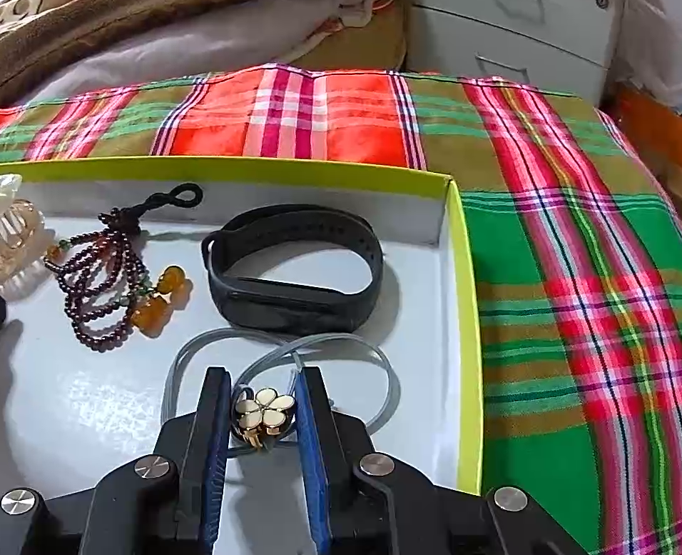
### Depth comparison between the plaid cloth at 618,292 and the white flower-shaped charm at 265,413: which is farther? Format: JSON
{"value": "plaid cloth"}

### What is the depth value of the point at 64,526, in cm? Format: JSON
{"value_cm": 5.6}

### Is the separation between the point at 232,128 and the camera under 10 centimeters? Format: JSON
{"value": false}

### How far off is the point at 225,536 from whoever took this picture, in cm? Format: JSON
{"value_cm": 10.7}

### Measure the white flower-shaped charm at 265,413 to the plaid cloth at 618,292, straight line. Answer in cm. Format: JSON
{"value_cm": 15.6}

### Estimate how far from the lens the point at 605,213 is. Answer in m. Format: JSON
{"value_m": 0.201}

